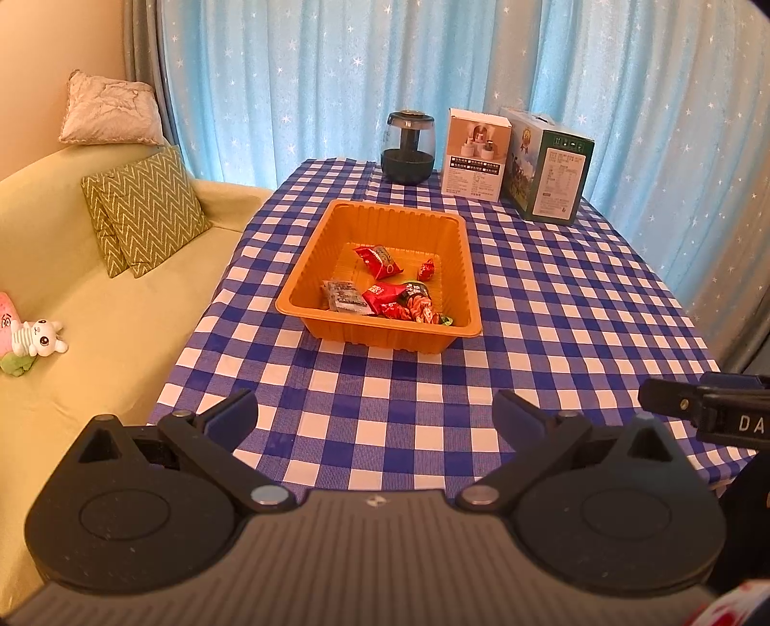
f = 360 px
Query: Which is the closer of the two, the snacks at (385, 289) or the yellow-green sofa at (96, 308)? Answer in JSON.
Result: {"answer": "snacks"}
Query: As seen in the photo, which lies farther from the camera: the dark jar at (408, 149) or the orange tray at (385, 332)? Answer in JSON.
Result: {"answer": "dark jar"}
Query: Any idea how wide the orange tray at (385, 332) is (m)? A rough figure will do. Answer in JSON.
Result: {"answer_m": 0.22}
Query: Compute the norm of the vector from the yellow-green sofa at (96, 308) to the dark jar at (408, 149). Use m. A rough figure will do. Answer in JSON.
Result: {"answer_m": 1.04}
